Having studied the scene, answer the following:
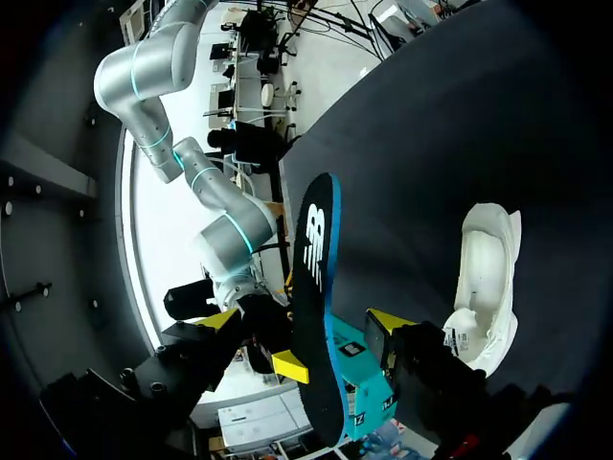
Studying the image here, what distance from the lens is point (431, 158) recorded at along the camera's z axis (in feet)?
0.937

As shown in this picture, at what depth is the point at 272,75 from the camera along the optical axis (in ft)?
9.530

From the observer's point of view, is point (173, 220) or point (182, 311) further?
point (173, 220)

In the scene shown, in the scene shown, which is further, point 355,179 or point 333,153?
point 333,153

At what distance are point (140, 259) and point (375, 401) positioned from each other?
3.444m

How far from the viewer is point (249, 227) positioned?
0.377 meters

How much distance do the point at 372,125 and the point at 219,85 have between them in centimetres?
385.1

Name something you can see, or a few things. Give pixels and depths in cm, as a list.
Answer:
- insole (316, 307): 12.6 cm

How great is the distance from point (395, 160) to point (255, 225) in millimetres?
310

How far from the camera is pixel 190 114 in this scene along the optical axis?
2602 millimetres

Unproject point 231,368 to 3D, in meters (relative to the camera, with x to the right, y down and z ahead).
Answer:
(-1.332, 2.414, 2.913)

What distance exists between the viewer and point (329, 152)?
56.5 centimetres

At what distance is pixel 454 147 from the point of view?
0.781 ft

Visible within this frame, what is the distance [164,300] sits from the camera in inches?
68.31

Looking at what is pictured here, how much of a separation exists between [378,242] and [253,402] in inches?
137.09

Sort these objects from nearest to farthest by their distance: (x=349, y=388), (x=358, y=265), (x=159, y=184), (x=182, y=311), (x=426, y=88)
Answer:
(x=426, y=88) < (x=358, y=265) < (x=349, y=388) < (x=182, y=311) < (x=159, y=184)

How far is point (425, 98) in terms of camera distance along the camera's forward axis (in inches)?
9.96

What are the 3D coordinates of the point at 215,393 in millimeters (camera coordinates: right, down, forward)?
(-1559, 2747, 2450)
